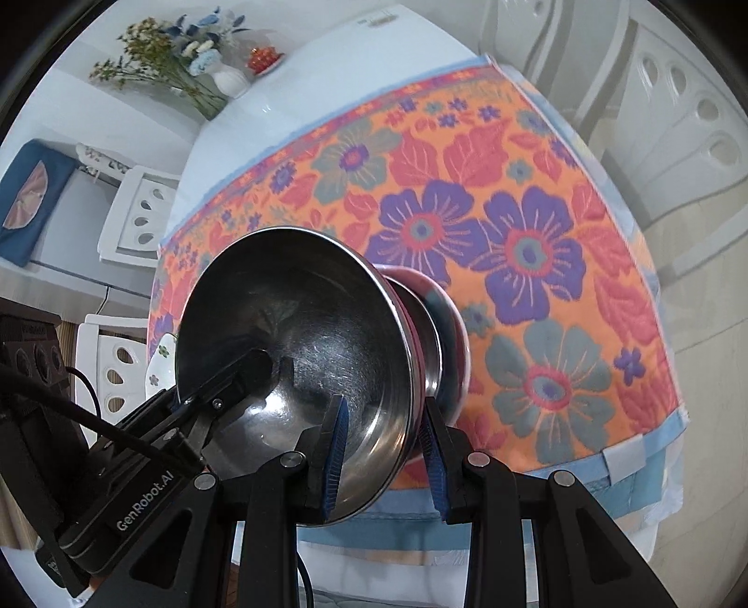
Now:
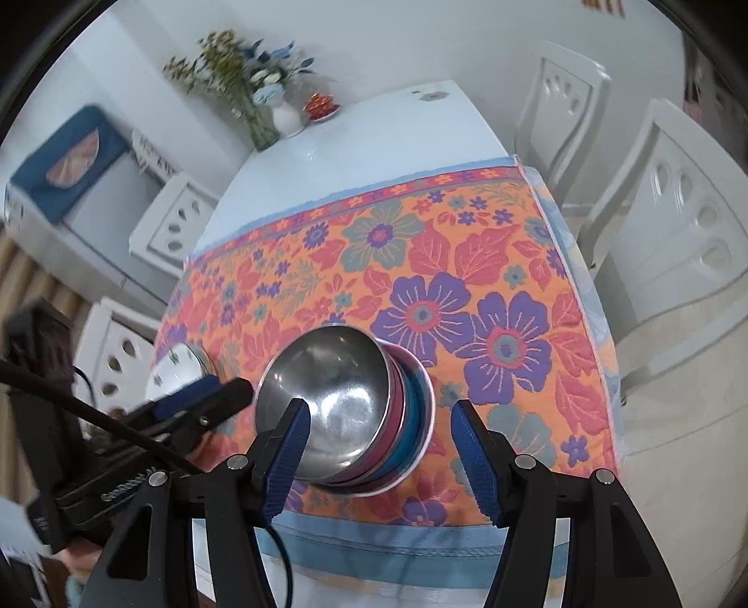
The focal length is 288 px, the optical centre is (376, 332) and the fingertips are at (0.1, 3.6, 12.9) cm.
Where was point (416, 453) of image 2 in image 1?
[458, 396]
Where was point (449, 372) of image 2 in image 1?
[468, 290]
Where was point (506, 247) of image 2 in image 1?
[501, 142]
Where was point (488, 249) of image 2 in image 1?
[481, 148]
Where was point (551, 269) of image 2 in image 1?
[559, 160]
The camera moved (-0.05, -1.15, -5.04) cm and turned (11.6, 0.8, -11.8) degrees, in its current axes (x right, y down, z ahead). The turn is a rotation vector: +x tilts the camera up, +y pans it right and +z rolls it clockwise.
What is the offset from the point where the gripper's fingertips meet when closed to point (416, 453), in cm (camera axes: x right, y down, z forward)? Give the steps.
Same point in image 1: (458, 396)
Lens distortion: too large to triangulate
Depth ≈ 18.2 cm
Right of the camera ≈ 2.7 cm
Down from the camera ≈ 8.3 cm
From the fingertips = (right, down, depth) − fingertips = (2.7, 8.3, 18.2) − (0.1, 3.6, 12.9) = (2.6, 4.7, 5.3) cm
Would closing now pinch that exact spot? no
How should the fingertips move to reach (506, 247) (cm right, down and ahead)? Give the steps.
Same point in image 1: (501, 142)
Lens distortion: too large to triangulate
Depth ≈ 30.5 cm
Right of the camera ≈ 15.3 cm
Down from the camera ≈ -10.0 cm
From the fingertips = (right, down, depth) − fingertips = (15.3, -10.0, 30.5) − (0.1, 3.6, 12.9) = (15.2, -13.6, 17.6) cm
Would closing now pinch that exact spot? no
